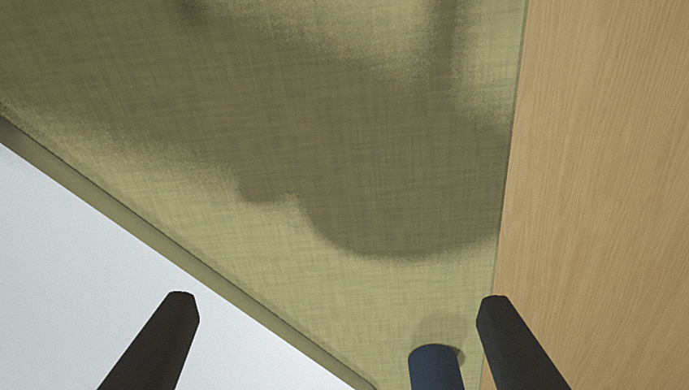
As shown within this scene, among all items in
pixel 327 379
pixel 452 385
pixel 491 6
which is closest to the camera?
pixel 491 6

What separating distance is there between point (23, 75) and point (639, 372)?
1.861 meters

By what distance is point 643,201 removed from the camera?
1.055 m

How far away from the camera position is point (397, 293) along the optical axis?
213 mm

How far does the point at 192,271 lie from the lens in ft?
0.635

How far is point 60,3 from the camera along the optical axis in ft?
0.448

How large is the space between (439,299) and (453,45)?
0.416ft

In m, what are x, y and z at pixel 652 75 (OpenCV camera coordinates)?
(0.640, -0.247, 0.874)

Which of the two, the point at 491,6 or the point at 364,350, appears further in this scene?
the point at 364,350

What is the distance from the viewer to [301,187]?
17.7cm

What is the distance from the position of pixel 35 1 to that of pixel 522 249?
1.187 m

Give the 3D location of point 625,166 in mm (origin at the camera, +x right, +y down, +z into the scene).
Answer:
(665, -66, 998)

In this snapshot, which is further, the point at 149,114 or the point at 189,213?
the point at 189,213

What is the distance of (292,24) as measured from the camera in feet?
0.459

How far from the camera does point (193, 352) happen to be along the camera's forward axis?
23.6cm

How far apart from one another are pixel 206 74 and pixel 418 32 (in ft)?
0.246

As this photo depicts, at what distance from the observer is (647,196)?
1.045 m
